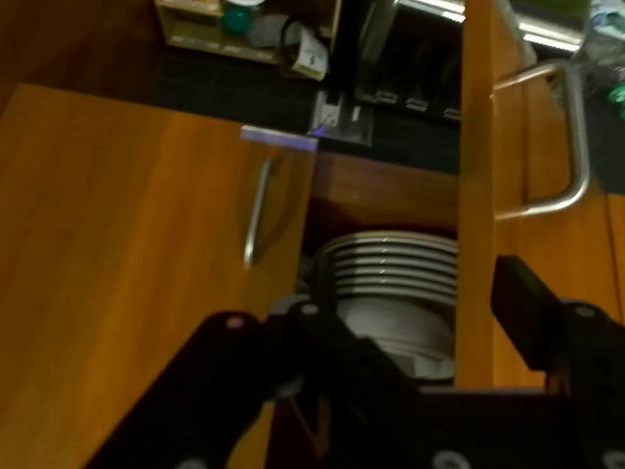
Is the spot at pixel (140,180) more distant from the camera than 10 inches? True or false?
true
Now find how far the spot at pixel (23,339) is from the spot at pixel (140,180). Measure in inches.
about 6.4 inches
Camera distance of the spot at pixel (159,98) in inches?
about 34.8 inches
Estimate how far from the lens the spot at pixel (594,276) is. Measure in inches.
about 16.1 inches
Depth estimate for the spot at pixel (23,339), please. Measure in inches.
about 15.0 inches
